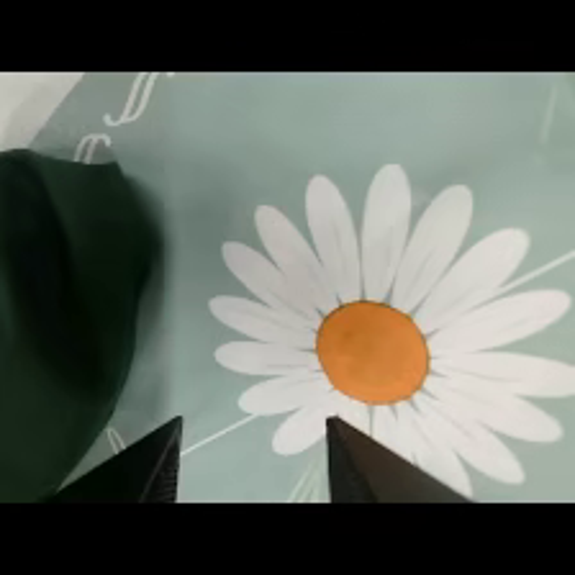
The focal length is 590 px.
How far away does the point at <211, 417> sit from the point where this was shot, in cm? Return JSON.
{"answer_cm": 25.0}

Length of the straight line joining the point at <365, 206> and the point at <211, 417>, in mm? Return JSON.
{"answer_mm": 112}

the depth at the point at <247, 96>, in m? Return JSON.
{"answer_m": 0.190}

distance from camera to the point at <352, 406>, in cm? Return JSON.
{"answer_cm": 21.9}

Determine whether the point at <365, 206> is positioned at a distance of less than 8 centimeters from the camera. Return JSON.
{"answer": false}

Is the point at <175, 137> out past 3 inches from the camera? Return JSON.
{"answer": true}

